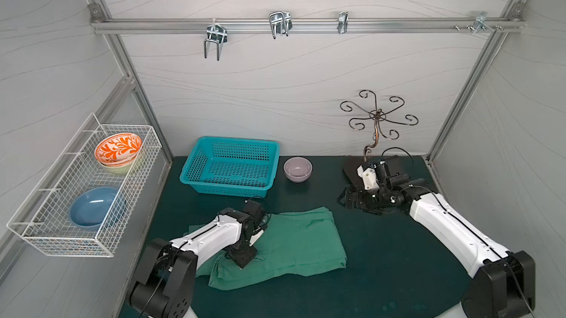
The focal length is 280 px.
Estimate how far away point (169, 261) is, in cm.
50.8
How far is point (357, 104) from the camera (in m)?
0.94
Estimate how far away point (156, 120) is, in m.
1.09
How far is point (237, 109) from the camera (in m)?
1.08
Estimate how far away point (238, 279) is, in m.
0.87
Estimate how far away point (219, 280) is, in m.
0.84
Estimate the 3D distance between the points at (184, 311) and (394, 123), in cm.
79.0
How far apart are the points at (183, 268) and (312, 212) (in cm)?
61.3
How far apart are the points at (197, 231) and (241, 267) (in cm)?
29.8
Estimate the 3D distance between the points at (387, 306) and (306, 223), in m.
0.37
